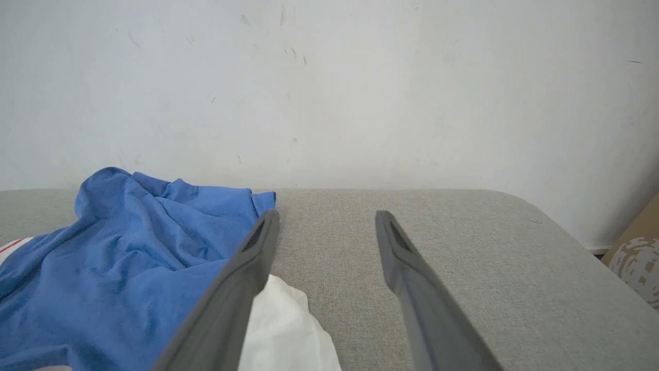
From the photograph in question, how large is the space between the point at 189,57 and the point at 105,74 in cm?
16.7

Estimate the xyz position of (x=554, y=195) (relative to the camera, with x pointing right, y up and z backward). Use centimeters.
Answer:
(56.3, -2.6, -60.4)

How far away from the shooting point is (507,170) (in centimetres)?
56.6

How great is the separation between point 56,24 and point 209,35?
0.879 feet

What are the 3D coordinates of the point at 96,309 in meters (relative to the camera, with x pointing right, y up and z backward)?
(-0.186, -0.102, -0.198)

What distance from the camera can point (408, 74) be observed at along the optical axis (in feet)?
1.504

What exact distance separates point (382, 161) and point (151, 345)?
18.86 inches

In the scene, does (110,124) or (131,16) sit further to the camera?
(110,124)

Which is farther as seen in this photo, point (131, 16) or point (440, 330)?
point (131, 16)

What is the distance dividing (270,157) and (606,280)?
21.77 inches

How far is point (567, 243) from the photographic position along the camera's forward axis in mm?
332

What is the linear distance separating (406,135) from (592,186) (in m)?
0.502

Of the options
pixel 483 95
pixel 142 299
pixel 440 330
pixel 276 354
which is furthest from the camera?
pixel 483 95

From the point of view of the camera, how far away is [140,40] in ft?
1.392

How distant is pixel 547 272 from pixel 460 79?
347 millimetres

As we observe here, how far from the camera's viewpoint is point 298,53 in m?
0.438

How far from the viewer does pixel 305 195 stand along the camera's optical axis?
419mm

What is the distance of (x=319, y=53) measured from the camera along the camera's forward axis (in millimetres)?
439

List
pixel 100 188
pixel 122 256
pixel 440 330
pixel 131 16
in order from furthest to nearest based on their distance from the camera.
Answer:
pixel 131 16
pixel 100 188
pixel 122 256
pixel 440 330

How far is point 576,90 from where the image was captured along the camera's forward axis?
1.543 feet

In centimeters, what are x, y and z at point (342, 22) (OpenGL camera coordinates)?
(2.8, 26.8, -41.4)

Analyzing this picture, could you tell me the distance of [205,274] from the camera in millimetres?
223

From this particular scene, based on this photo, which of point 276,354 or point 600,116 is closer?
point 276,354
